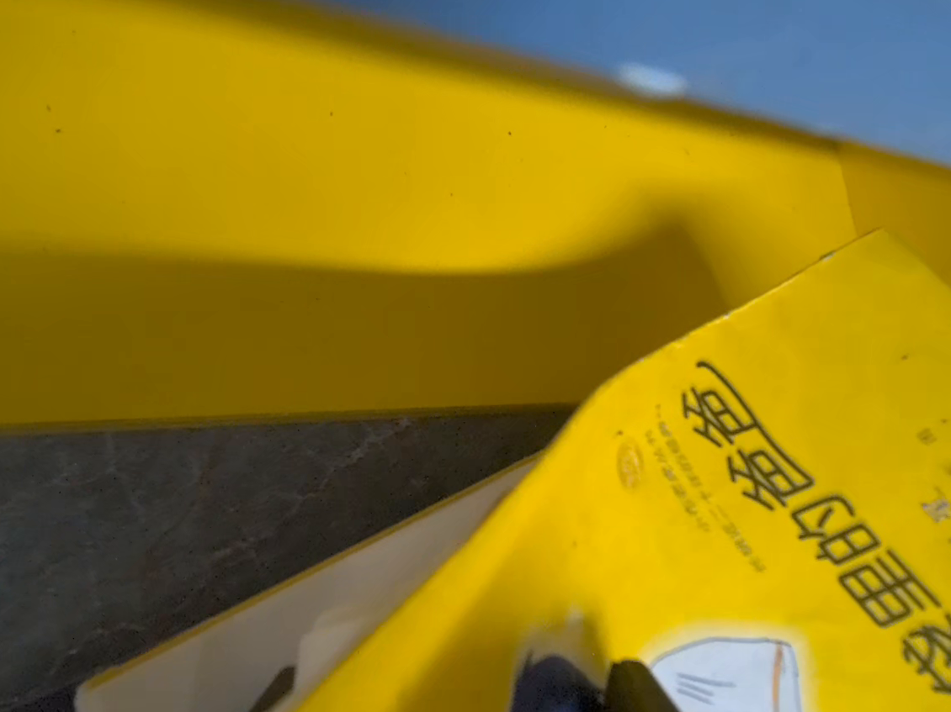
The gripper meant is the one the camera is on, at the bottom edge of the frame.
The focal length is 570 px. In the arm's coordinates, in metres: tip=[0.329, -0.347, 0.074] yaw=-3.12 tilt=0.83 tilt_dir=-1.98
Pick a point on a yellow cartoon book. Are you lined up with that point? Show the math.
Yellow cartoon book: pixel (826, 516)
Where the gripper would land if lowered straight down: (444, 705)
Gap right in the image ≈ 0.068 m
Gap up in the image ≈ 0.028 m
Image right, in the arm's axes = (cos(yaw), sin(yaw)) = (cos(-3.12), sin(-3.12)) = (-1.000, -0.022)
Image up, in the arm's axes = (-sin(yaw), cos(yaw)) = (0.022, -1.000)
Move = gap right · image right + gap up · image up = 0.068 · (-1.000, -0.022) + 0.028 · (0.022, -1.000) = (-0.067, -0.029) m
Goal = tip + move = (0.329, -0.347) + (-0.067, -0.029) = (0.262, -0.376) m
Length of the move = √((-0.067)² + (-0.029)²) = 0.073 m
Lined up (within 0.02 m)? 0.073 ≥ 0.02, so no
